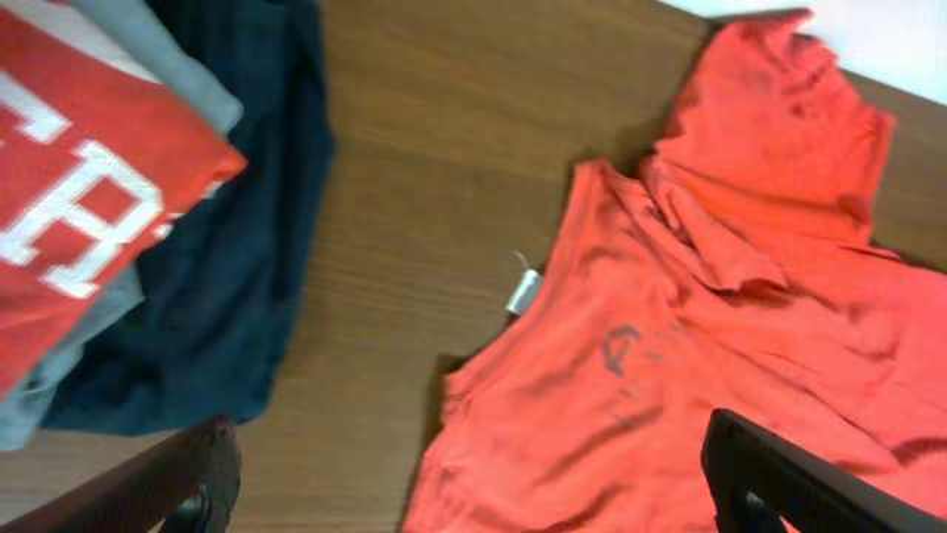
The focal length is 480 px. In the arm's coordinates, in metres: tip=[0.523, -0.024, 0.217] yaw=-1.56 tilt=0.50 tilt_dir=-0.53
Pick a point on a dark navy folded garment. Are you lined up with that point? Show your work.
Dark navy folded garment: pixel (222, 296)
Spot straight below the gripper: (380, 308)
Error right in the image ≈ -0.085 m
Error up in the image ≈ 0.012 m
Image right, in the arm's axes = (cos(yaw), sin(yaw)) = (cos(-1.56), sin(-1.56)) = (0.011, -1.000)
Image up, in the arm's axes = (-sin(yaw), cos(yaw)) = (1.000, 0.011)
Move = error right × image right + error up × image up = -0.085 × (0.011, -1.000) + 0.012 × (1.000, 0.011) = (0.011, 0.085) m
Target = tip + move = (0.523, -0.024) + (0.011, 0.085) = (0.534, 0.061) m
Distance to move = √(0.011² + 0.085²) = 0.086 m
Lined up (within 0.02 m)? 0.086 ≥ 0.02, so no
